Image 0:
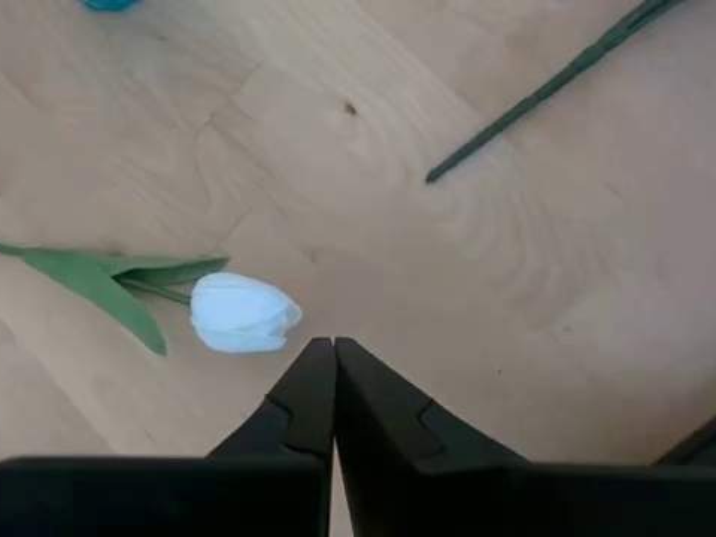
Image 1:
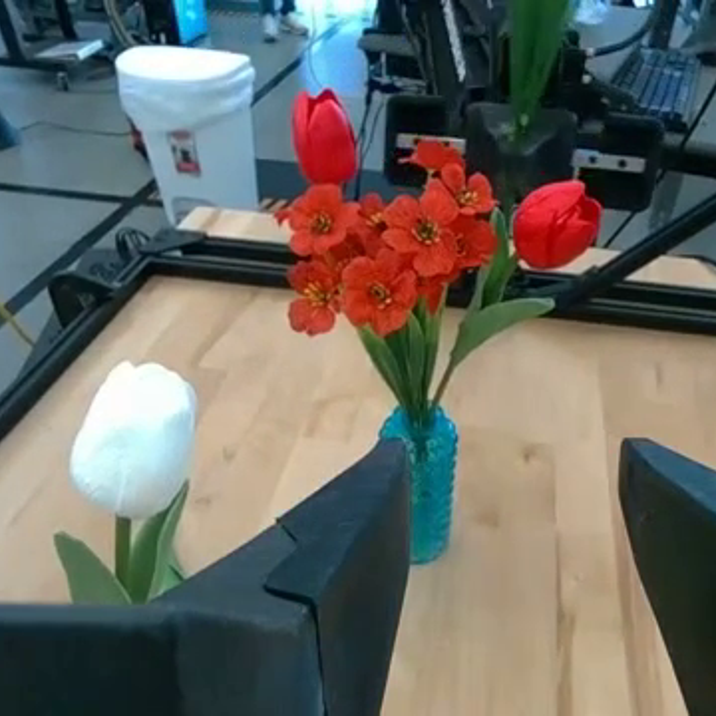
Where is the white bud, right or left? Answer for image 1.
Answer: left
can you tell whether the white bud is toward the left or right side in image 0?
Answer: left
